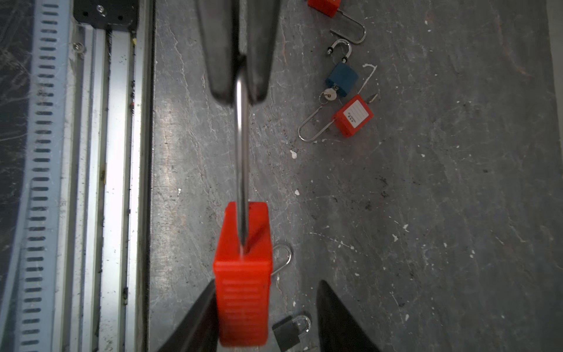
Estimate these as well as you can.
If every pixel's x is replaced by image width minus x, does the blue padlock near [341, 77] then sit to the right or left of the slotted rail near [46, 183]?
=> left
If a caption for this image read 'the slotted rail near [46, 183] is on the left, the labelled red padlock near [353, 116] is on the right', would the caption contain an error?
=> no
